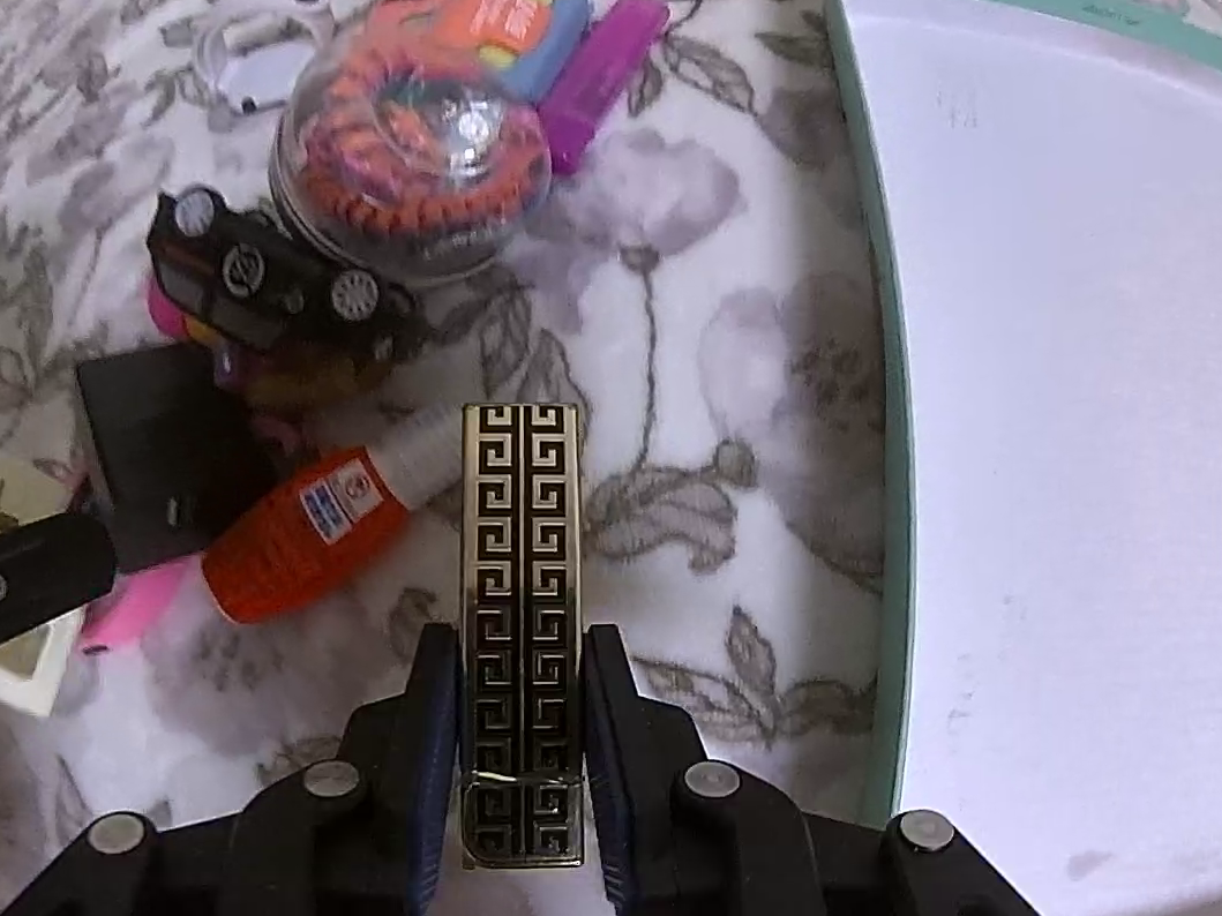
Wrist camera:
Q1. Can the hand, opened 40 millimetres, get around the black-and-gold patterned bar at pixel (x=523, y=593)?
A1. yep

